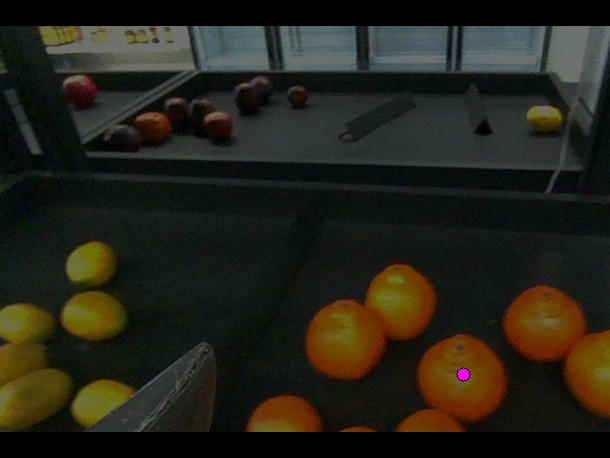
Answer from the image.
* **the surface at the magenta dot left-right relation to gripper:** Right.
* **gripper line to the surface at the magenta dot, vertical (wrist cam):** Down: 30.1 centimetres.
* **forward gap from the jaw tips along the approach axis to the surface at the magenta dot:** 31.1 centimetres.
